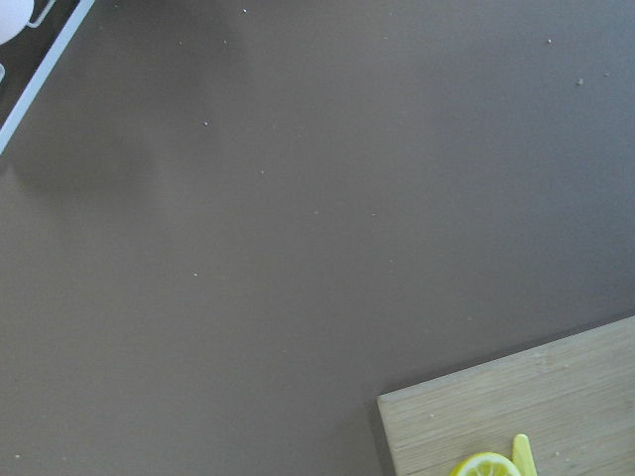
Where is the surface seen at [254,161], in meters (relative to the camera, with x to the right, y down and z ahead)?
(-0.057, -0.071, 0.413)

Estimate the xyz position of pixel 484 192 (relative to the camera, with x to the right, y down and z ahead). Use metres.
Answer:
(0.153, -0.043, 0.423)

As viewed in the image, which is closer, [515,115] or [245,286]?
[245,286]

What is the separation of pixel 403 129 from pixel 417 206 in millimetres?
73

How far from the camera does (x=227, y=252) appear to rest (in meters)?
0.405

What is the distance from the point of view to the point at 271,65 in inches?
16.61

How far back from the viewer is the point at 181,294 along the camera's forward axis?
1.311ft

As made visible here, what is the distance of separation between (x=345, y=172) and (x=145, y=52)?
0.694 ft

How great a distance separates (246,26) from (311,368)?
31.5 centimetres

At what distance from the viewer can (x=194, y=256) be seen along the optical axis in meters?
0.403

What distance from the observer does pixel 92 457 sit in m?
0.383

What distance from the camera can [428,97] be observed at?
0.428 meters

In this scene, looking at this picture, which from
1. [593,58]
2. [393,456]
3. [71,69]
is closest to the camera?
[393,456]

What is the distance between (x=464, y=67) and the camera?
0.432 metres

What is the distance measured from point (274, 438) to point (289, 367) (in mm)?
61

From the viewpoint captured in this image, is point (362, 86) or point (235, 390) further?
point (362, 86)

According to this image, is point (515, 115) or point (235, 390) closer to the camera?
point (235, 390)

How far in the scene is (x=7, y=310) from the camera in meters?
0.390

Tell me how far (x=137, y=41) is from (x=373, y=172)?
0.245 m

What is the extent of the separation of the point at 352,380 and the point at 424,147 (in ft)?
0.720

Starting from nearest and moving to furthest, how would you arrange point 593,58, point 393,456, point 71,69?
1. point 393,456
2. point 71,69
3. point 593,58

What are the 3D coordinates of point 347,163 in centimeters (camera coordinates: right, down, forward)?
(2.7, -7.0, 41.8)

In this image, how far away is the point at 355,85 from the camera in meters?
0.425
